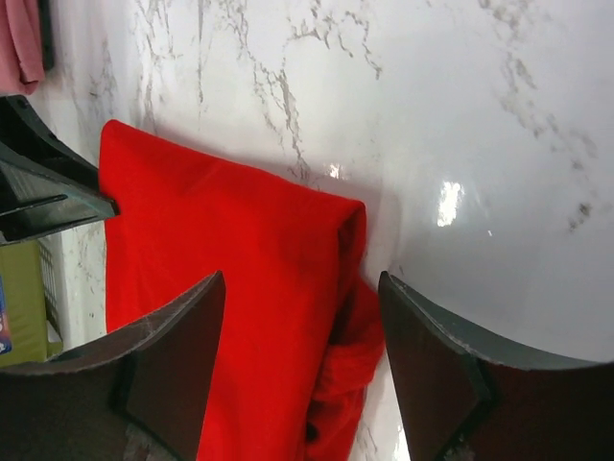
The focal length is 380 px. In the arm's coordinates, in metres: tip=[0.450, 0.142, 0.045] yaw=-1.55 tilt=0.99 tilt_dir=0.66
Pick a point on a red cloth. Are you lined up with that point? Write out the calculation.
Red cloth: at (301, 343)
Going straight down, the gripper lands at: (309, 281)
Gap right in the image ≈ -0.004 m
Gap up in the image ≈ -0.027 m
Image right, in the arm's axes = (cos(yaw), sin(yaw)) = (cos(-1.55), sin(-1.55)) = (0.021, -1.000)
Image up, in the arm's axes = (-sin(yaw), cos(yaw)) = (1.000, 0.021)
Move = gap right × image right + gap up × image up = -0.004 × (0.021, -1.000) + (-0.027) × (1.000, 0.021) = (-0.027, 0.003) m
New position = tip + move = (0.450, 0.142) + (-0.027, 0.003) = (0.423, 0.145) m
Distance to move = √((-0.027)² + 0.003²) = 0.027 m
Lined up (within 0.02 m)? 0.027 ≥ 0.02, so no
